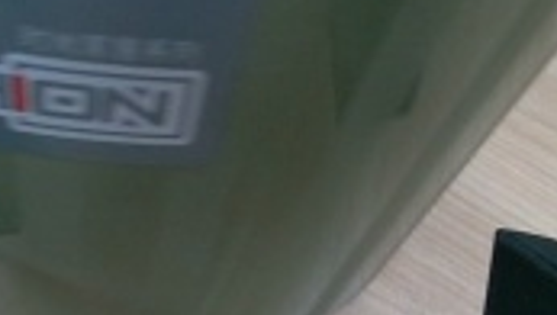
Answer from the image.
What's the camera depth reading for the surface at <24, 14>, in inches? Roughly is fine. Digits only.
3

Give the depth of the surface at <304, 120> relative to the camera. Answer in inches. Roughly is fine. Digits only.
4

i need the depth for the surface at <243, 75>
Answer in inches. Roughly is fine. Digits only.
3

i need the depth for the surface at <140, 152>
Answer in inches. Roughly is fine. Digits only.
3

